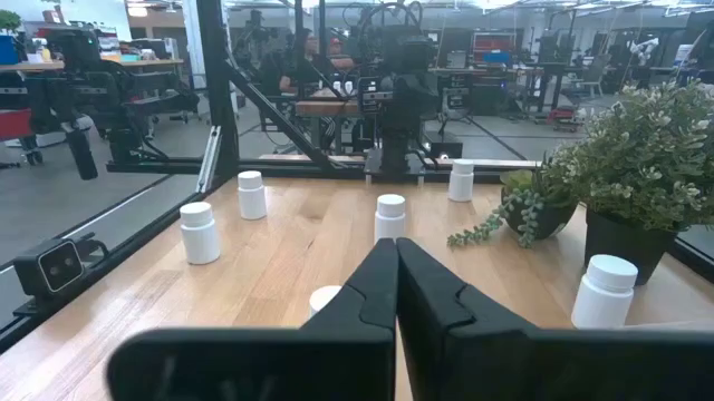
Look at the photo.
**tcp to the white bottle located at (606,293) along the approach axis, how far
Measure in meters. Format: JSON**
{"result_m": 0.173}

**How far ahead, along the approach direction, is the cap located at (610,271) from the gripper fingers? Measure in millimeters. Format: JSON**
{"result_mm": 178}

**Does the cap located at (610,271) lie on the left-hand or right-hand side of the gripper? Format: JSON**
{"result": "right"}

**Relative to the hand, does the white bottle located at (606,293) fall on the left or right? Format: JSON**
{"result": "right"}

